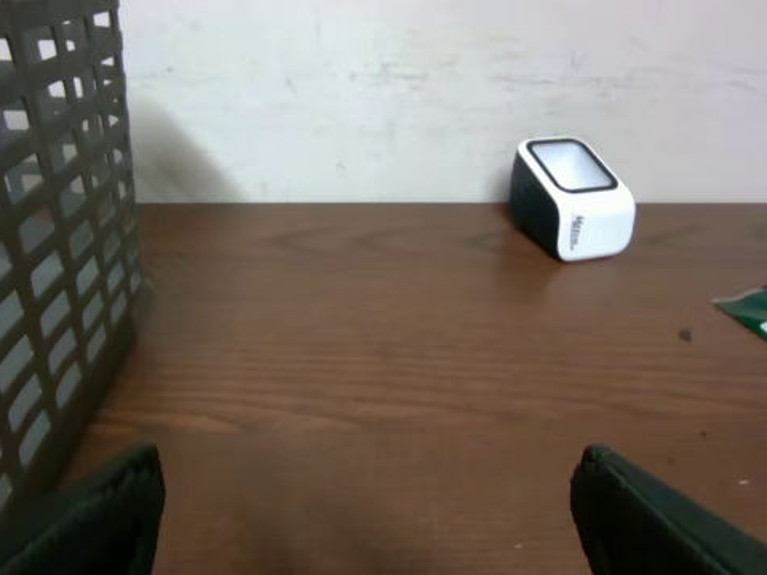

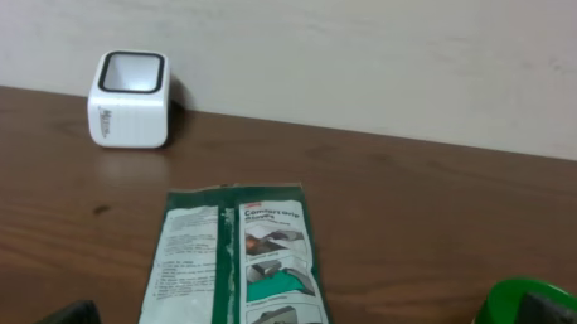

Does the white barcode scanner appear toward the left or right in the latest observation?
Left

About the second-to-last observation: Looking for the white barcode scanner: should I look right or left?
Right

